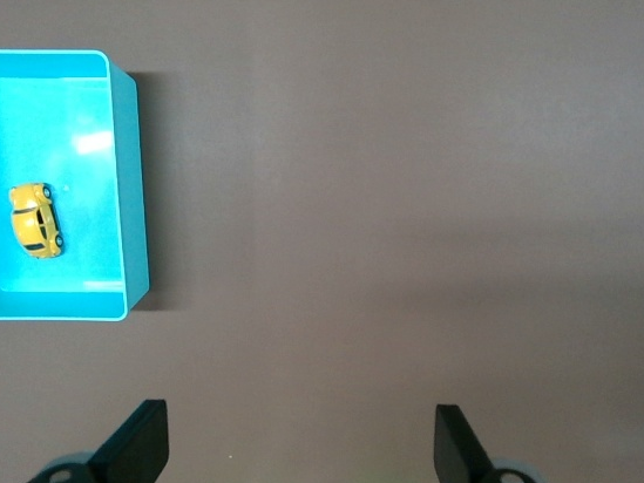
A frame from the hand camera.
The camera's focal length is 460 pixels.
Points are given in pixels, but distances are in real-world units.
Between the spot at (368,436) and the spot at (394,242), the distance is 31.2 cm.
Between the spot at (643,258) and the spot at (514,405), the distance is 29.3 cm.
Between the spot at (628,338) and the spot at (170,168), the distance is 72.8 cm.
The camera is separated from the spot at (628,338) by 67.7 cm.
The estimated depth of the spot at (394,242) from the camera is 65.8 cm.
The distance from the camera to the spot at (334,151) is 64.0 cm.
